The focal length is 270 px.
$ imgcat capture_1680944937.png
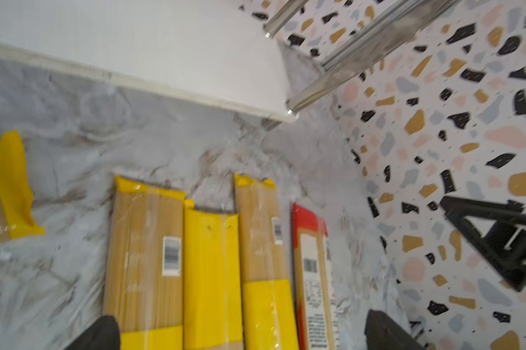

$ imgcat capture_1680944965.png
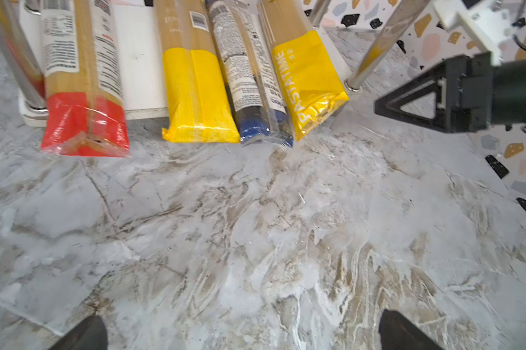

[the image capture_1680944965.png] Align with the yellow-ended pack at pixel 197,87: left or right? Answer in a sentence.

In the photo, the yellow-ended pack at pixel 197,87 is found to the left of the gripper.

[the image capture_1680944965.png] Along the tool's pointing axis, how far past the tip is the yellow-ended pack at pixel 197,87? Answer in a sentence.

The axial distance from the jaws to the yellow-ended pack at pixel 197,87 is 0.286 metres.

